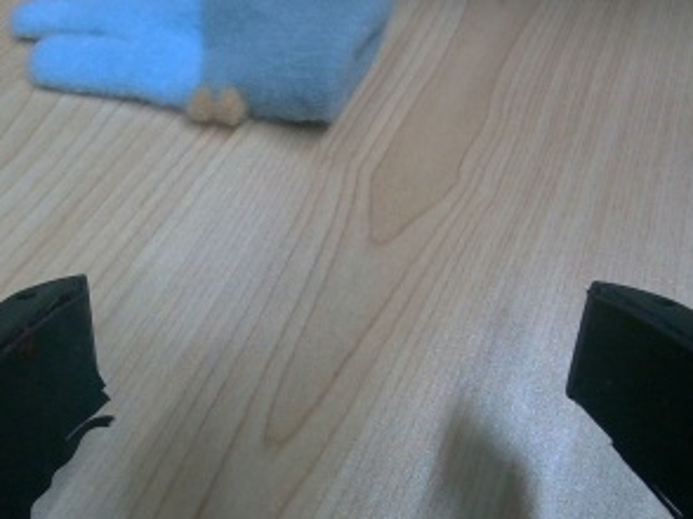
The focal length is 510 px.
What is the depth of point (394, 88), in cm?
16.8
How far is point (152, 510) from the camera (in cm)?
10.2
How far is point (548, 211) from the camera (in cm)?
14.1
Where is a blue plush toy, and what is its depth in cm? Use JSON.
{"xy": [232, 60], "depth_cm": 15.3}
